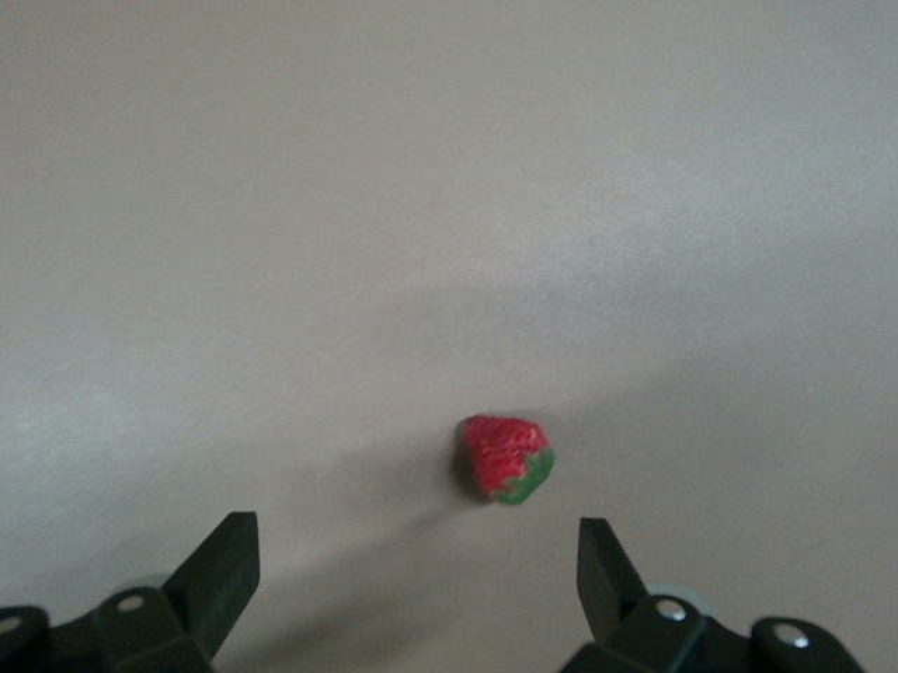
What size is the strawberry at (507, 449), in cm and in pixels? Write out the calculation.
Actual span ≈ 3.2 cm
Endpoints: (496, 417), (526, 499)
Apparent span = √((526 - 496)² + (499 - 417)²) = 87 px
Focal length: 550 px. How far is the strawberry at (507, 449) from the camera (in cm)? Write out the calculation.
Distance from the camera = focal length × actual span / apparent span = 550 × 3.2 / 87 = 20.2 cm
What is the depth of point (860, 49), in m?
0.267
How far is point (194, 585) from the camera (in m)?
0.115
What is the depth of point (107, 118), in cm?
20.6
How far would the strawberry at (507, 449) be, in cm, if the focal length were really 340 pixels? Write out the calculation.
Distance from the camera = focal length × actual span / apparent span = 340 × 3.2 / 87 = 12.5 cm
